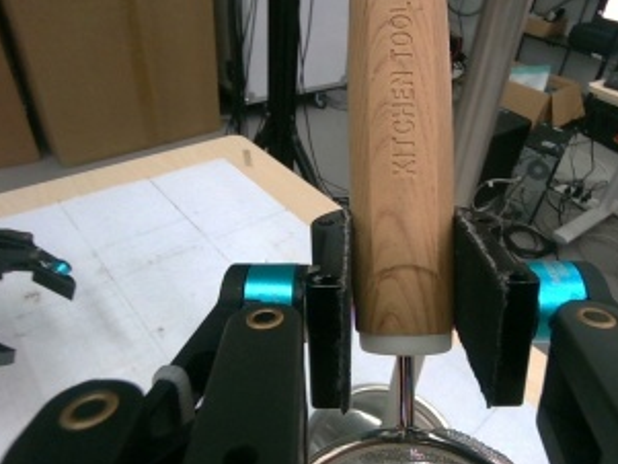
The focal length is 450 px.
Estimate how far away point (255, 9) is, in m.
1.844
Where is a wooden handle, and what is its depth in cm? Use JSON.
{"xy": [401, 163], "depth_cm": 9.8}
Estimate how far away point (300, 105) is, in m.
2.612
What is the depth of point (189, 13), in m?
1.870
